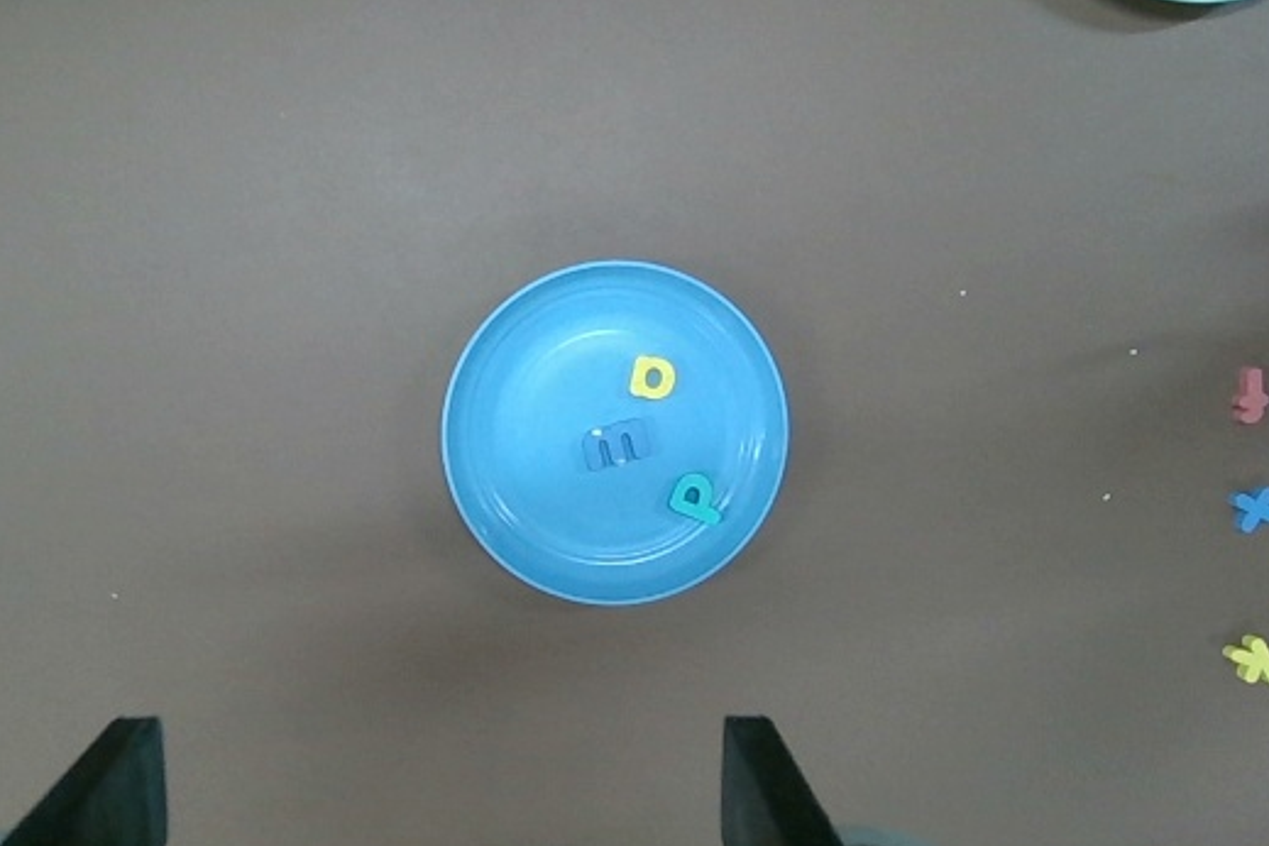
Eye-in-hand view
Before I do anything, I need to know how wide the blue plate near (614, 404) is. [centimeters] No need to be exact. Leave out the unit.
20
